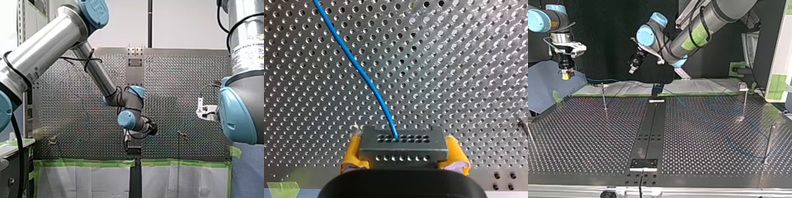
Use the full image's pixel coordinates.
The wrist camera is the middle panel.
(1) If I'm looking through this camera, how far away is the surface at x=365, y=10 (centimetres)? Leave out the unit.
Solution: 35.9
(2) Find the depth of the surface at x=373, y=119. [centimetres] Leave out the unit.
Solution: 44.3
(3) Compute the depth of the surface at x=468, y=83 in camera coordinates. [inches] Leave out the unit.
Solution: 15.5
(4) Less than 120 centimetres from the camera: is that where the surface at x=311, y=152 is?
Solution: Yes.
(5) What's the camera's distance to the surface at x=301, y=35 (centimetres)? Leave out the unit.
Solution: 38.8
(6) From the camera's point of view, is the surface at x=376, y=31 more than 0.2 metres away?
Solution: Yes.
